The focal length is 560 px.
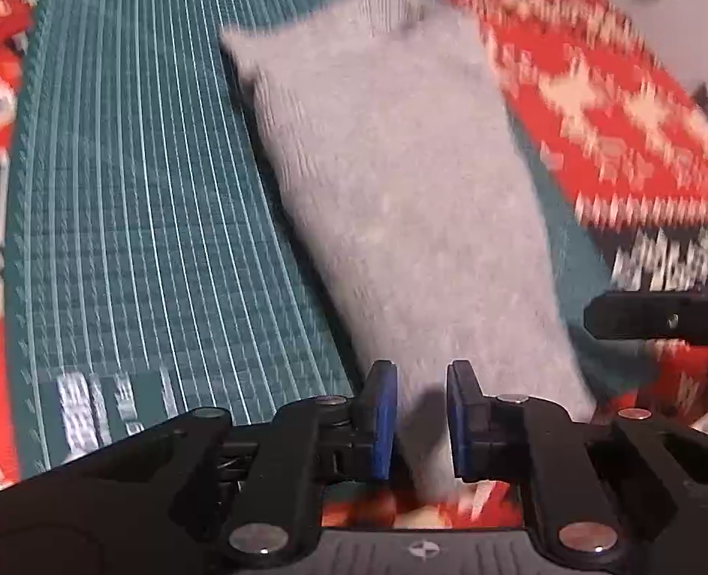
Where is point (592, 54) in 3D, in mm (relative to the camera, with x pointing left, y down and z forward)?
(-231, -229, 480)

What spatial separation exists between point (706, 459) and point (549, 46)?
46.1cm

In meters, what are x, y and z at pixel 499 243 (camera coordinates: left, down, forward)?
(-0.060, -0.018, 0.226)

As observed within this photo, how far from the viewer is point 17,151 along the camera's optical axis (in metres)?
0.198

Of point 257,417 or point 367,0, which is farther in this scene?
point 367,0

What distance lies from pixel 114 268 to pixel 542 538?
17.7 centimetres

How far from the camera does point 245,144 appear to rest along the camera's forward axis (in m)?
0.248

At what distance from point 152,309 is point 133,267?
0.018 meters

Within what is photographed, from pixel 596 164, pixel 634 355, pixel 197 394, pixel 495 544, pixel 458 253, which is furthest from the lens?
pixel 596 164

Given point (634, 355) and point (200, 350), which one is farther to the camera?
point (634, 355)

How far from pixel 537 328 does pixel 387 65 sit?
147 mm

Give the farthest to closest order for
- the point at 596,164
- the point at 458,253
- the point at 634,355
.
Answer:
the point at 596,164 → the point at 634,355 → the point at 458,253

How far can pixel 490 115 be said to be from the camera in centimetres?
26.1

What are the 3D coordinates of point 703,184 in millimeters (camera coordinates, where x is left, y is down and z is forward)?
(-317, -91, 431)

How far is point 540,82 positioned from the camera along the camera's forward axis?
398 mm

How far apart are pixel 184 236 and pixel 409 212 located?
0.090 meters

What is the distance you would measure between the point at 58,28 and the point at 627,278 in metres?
0.354

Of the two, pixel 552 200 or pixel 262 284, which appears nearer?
pixel 262 284

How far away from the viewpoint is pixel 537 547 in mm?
61

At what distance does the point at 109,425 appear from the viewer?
166 millimetres

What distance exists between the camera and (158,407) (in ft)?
0.578

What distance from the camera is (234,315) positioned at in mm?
205

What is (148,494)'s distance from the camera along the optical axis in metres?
0.071
